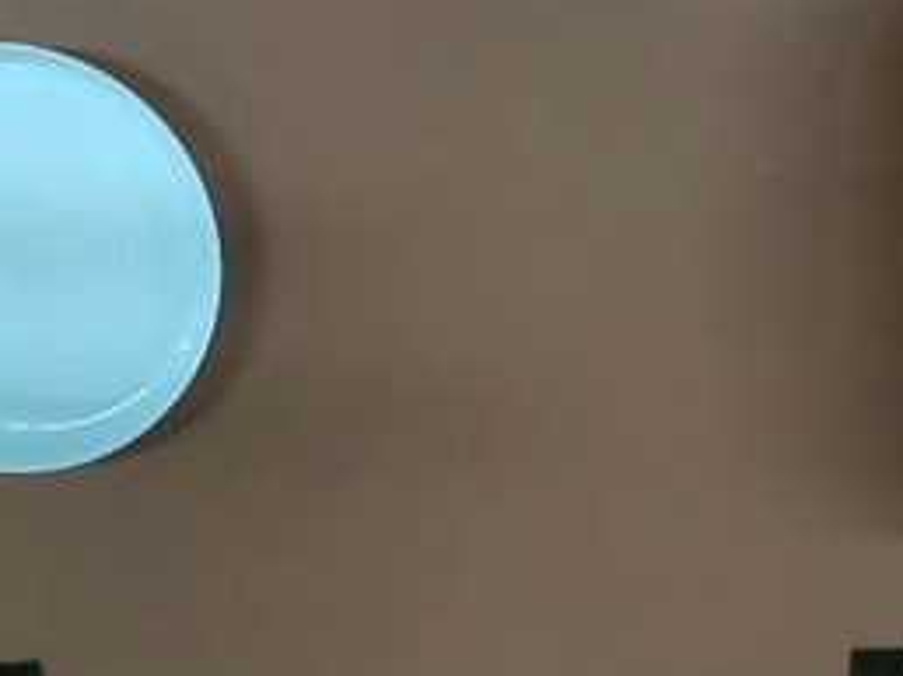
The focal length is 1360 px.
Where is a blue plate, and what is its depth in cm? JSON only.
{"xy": [8, 239], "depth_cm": 58.5}
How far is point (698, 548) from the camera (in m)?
0.591
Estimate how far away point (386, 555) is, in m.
0.600
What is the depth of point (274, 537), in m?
0.602
